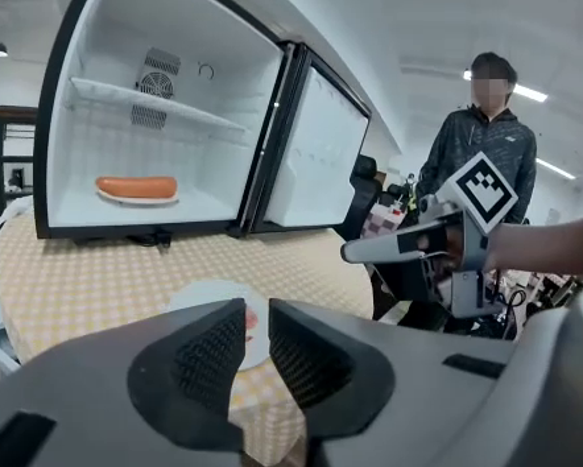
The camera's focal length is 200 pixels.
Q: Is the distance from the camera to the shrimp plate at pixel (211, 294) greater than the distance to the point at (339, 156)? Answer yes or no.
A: no
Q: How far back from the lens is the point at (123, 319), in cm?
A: Looks like 19.2 centimetres.
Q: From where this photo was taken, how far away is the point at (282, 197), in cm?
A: Somewhere near 45.0 centimetres.
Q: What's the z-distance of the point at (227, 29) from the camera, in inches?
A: I'd estimate 10.1 inches.
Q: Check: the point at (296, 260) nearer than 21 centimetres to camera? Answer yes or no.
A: no
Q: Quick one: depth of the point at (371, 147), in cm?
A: Maybe 482.5 centimetres.
